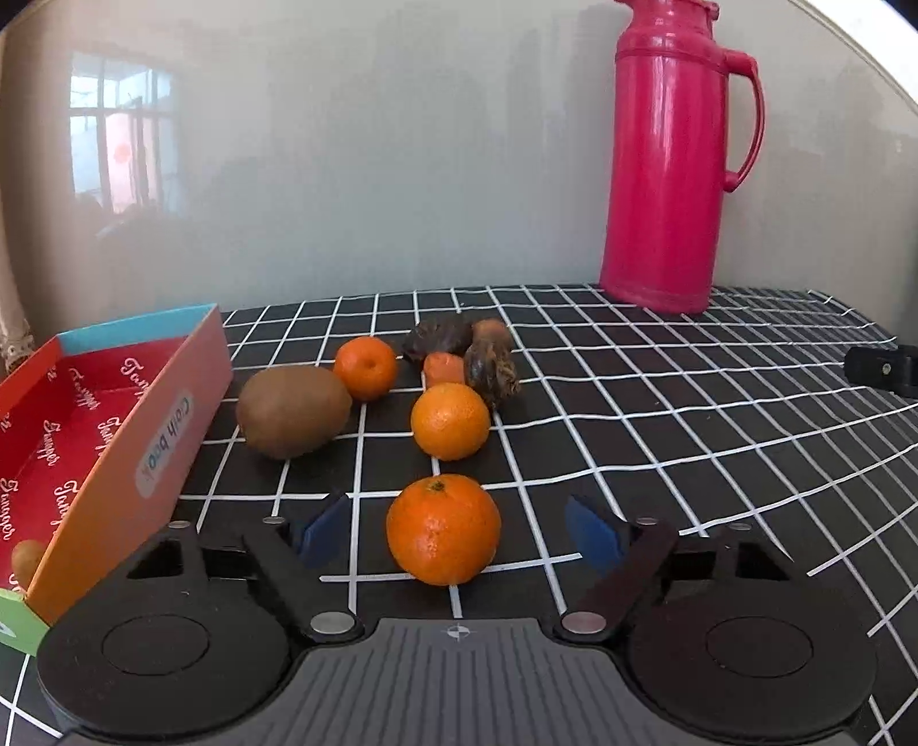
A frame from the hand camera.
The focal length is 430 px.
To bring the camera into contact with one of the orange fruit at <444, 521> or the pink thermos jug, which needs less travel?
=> The orange fruit
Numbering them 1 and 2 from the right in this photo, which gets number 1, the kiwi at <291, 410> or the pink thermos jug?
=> The pink thermos jug
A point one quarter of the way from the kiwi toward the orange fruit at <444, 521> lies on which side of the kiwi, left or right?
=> Right
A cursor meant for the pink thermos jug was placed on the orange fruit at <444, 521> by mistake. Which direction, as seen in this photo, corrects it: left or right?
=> Right
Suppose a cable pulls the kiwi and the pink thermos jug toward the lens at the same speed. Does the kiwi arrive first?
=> Yes
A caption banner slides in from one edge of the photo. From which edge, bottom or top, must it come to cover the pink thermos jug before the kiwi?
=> Top
